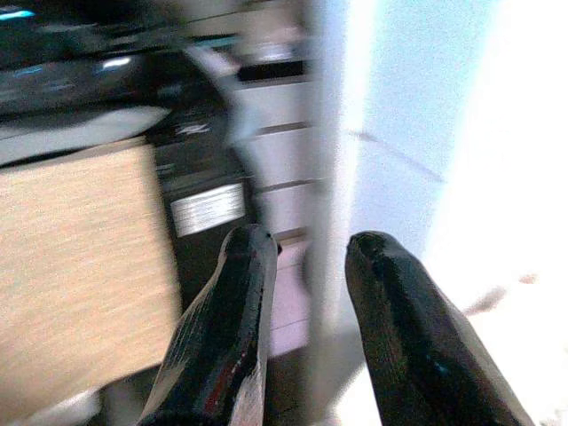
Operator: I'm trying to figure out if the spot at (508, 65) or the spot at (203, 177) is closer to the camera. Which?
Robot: spot at (508, 65)
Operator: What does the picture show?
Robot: A blurry indoor view past two gripper fingers, with a tan panel and dark objects on the left, white drawer-like fronts in the middle and a bright white area on the right.
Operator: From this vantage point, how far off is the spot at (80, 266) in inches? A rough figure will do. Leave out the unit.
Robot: 14
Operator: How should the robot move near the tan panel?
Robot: Move slowly and keep the gripper clear of the panel's edge to avoid bumping it.
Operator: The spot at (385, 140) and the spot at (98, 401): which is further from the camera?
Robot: spot at (98, 401)
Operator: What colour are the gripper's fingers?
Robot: The gripper's fingers are mostly black.
